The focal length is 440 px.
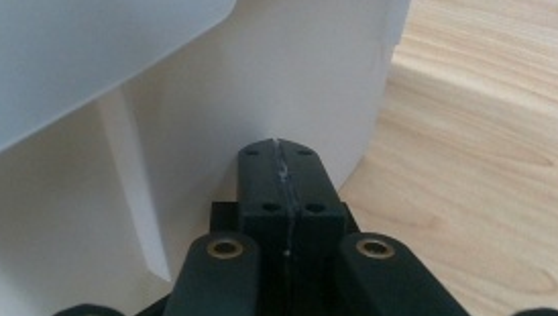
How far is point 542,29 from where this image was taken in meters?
0.295

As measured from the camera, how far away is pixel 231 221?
0.091 metres

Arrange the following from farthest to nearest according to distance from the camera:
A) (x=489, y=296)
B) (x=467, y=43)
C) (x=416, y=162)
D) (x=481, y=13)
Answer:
(x=481, y=13) > (x=467, y=43) > (x=416, y=162) > (x=489, y=296)

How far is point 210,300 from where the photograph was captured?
0.197 ft

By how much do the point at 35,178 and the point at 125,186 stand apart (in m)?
0.018

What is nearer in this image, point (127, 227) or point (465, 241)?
point (127, 227)

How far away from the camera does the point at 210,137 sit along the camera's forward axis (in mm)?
88

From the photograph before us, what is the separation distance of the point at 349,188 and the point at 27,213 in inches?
5.76

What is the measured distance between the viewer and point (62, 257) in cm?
7.2

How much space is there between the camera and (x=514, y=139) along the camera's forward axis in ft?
0.718

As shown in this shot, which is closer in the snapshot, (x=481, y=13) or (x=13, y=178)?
(x=13, y=178)

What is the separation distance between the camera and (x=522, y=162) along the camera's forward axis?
208mm

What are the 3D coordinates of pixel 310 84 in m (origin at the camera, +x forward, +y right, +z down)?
(0.124, 0.008, -0.020)

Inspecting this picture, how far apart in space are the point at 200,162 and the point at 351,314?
0.040 m

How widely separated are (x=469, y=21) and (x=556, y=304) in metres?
0.203

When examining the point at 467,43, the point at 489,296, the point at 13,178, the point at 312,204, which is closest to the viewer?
the point at 13,178

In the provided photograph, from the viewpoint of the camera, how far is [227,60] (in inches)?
3.27

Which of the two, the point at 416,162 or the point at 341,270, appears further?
the point at 416,162

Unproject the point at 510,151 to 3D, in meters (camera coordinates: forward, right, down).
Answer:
(0.213, 0.104, -0.003)

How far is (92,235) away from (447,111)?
0.199 meters

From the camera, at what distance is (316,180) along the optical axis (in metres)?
0.089

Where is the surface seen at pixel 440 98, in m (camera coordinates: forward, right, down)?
(0.241, 0.083, -0.031)

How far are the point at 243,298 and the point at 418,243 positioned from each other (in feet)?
0.418
